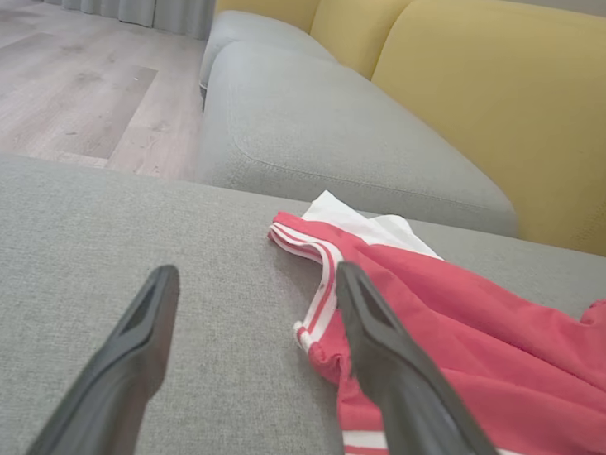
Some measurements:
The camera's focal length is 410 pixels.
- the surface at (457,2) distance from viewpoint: 126 cm.
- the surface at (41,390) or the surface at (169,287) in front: The surface at (169,287).
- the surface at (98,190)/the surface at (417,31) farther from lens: The surface at (417,31).
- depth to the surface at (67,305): 22 cm.
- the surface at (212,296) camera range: 26 cm.
